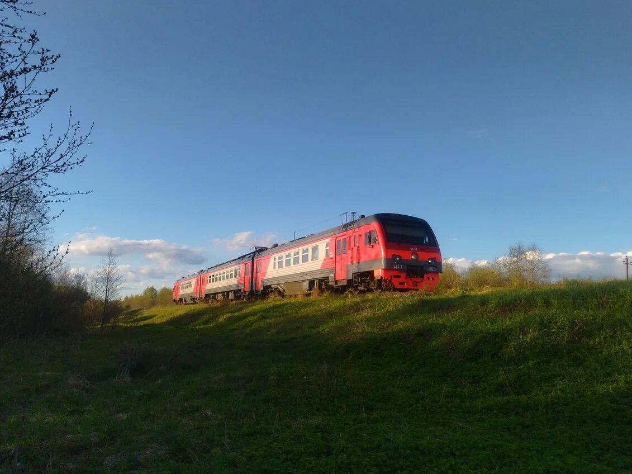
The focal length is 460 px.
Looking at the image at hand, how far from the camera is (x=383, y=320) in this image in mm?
11686

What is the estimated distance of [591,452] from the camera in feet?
15.4

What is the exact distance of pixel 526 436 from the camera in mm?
5267

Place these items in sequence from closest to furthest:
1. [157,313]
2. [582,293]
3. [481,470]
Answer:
[481,470] < [582,293] < [157,313]

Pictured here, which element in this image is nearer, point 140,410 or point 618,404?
point 618,404

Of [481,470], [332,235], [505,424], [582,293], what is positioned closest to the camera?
[481,470]

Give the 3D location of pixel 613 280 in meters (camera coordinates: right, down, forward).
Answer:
(8.40, 1.23, 12.96)

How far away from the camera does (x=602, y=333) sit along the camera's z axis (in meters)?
7.74

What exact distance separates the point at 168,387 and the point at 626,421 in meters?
8.26

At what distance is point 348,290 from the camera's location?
713 inches

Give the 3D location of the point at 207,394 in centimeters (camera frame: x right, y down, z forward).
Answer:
(-202, 296, 870)

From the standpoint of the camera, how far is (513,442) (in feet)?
16.6

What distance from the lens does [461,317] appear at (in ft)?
33.2

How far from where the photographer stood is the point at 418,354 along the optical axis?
358 inches

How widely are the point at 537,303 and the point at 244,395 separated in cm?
618

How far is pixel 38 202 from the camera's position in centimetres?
489

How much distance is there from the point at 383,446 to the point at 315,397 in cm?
246

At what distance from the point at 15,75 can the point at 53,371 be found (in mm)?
11357

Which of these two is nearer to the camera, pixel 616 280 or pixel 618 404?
pixel 618 404

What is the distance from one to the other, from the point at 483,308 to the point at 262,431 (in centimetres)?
610

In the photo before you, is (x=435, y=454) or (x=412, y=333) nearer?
(x=435, y=454)

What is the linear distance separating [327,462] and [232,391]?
4122mm

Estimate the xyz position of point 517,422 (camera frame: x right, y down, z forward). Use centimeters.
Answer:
(252, 232, 576)
